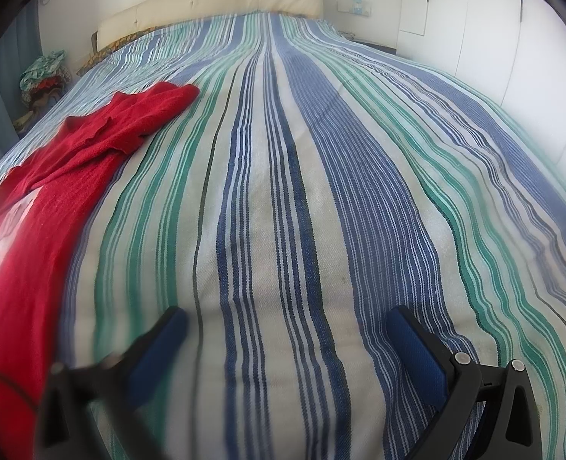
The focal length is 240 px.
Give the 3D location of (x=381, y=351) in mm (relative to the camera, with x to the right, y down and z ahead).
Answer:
(40, 48, 79)

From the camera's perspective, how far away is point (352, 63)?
32.3cm

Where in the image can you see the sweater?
[46,191]

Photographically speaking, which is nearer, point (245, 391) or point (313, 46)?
point (245, 391)

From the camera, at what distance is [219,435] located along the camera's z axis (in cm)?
5.7

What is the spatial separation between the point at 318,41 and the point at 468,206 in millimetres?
915

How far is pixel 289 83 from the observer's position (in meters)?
0.254

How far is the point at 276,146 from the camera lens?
6.31 inches

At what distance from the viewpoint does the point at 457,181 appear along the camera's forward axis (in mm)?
132

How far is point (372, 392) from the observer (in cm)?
6.6

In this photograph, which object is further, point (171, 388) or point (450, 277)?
point (450, 277)

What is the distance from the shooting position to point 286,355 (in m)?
0.079

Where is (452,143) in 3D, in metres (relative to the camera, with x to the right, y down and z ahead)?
(0.153, -0.081, 0.160)

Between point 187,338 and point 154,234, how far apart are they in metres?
0.062

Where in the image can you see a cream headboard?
[214, 5]

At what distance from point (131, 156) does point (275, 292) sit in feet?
0.584

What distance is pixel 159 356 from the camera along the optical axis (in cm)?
6.4

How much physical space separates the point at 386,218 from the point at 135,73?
1.119m

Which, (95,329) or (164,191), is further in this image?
(164,191)
